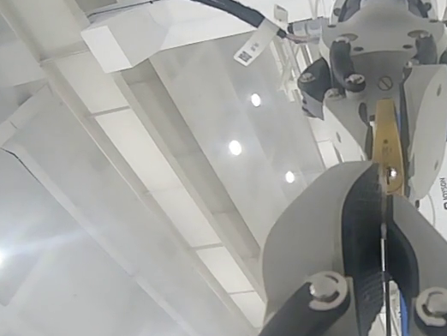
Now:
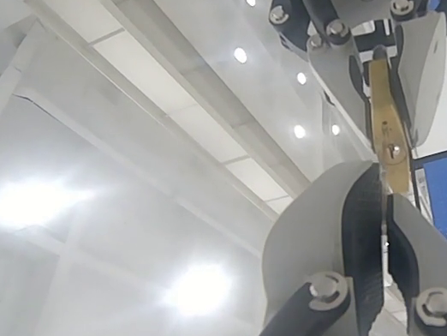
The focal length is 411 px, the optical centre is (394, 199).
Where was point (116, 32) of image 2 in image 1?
[121, 108]
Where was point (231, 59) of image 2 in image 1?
[225, 150]
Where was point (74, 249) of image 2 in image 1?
[15, 314]
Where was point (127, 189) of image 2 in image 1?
[88, 259]
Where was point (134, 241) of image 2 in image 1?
[80, 316]
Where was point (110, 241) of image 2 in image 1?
[54, 312]
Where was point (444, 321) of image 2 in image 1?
on the gripper
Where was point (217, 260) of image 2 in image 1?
out of view
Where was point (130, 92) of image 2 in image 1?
[119, 165]
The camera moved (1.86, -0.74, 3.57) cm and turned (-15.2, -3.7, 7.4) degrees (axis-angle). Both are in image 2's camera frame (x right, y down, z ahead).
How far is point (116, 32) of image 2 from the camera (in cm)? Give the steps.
Same point in image 1: (121, 108)
Lens distortion: too large to triangulate
Depth ≈ 343.8 cm
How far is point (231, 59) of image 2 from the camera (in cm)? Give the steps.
Same point in image 1: (225, 150)
Lens distortion: small
Corrected for the turn = (225, 150) rotated by (15.2, 3.7, -7.4) degrees = (234, 58)
Disparity in x = 234 - 231 = 3 px, too small to triangulate
Depth ≈ 509.9 cm
